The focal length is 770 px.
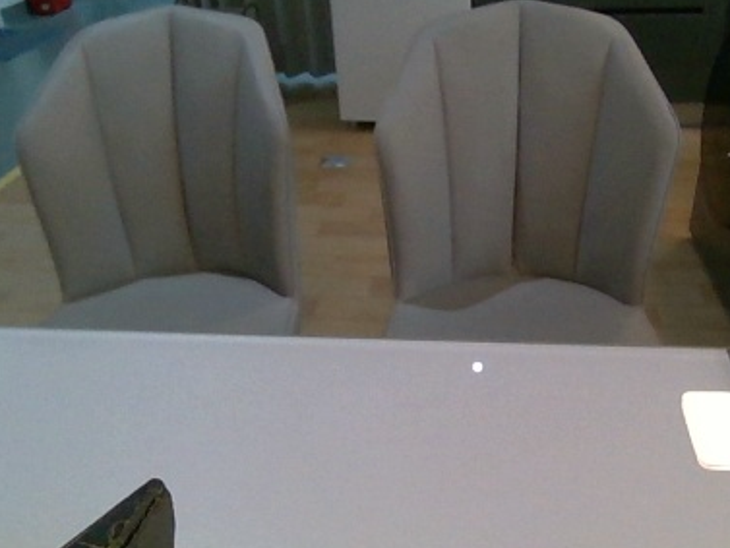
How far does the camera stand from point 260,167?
4.186 ft

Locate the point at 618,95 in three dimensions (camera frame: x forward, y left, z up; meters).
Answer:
(1.148, -0.379, 0.265)

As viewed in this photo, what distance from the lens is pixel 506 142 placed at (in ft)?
4.099

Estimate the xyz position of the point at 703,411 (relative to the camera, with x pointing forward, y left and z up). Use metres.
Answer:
(0.653, -0.300, -0.121)

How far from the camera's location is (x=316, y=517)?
0.572m

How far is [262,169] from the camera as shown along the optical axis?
1276 mm

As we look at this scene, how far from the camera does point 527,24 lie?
46.57 inches

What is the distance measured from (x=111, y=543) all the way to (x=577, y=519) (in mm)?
527

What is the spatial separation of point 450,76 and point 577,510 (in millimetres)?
800

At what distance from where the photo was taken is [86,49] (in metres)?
1.262

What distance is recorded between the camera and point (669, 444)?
0.618 meters

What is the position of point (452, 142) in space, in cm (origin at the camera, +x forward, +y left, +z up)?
(124.2, -14.0, 20.8)

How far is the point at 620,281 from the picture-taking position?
4.138ft

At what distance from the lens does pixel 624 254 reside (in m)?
1.233
